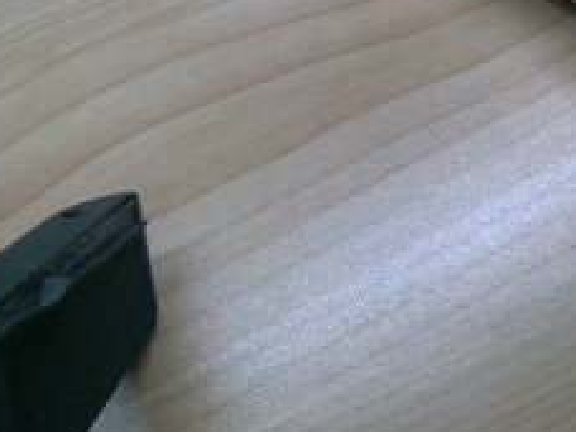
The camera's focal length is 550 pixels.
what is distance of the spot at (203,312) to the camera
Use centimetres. ~10.3 cm
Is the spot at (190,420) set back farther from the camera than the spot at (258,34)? no
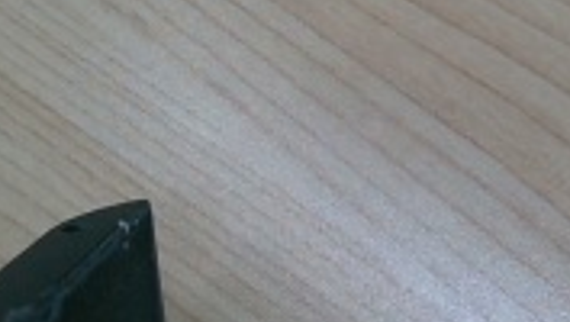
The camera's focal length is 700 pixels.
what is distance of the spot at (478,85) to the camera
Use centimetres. ~11.7 cm
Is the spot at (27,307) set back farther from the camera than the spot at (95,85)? no
